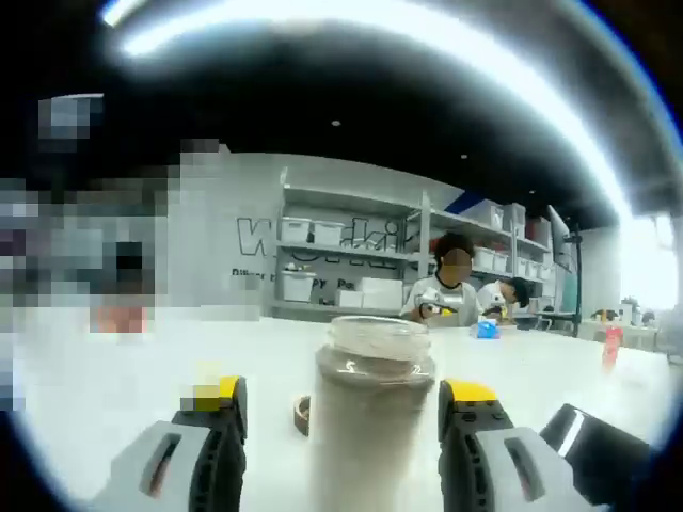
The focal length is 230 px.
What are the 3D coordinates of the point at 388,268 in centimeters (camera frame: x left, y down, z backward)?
(-57.7, -9.3, -278.1)

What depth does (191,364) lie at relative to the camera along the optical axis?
343 millimetres

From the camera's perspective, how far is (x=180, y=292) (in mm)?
2183

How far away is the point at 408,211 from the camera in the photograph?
7.954ft

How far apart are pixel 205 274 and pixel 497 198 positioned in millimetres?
4390

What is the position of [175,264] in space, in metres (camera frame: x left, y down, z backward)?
(2.003, -0.142, -2.167)

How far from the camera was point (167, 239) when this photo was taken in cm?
214.2

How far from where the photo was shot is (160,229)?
2.112m

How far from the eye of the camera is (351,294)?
2.199 m

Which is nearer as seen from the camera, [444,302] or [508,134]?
[444,302]

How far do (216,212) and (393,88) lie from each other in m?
2.432

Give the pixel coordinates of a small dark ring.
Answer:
(302, 414)

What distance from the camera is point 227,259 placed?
247.7cm

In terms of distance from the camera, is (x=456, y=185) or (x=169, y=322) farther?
(x=456, y=185)

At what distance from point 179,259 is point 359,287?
213.5cm

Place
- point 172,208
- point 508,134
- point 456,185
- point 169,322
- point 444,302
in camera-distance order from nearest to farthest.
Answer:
point 169,322
point 444,302
point 508,134
point 172,208
point 456,185

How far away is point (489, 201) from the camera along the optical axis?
296.0 cm

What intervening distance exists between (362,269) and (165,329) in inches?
93.08
